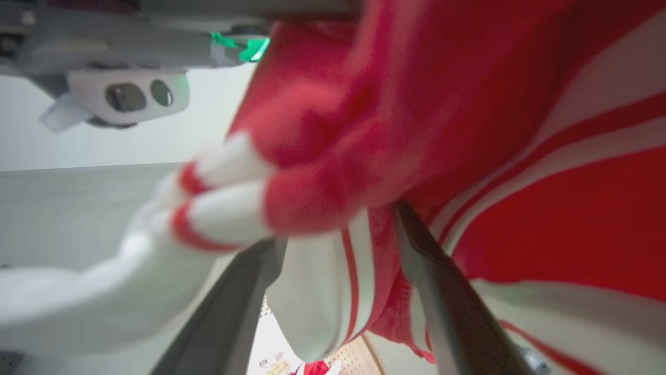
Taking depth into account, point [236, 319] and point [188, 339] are 11 mm apart.
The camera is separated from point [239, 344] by 61 mm.
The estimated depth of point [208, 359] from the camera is 53 mm.
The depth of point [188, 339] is 56 mm.
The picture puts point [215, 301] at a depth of 63 mm.
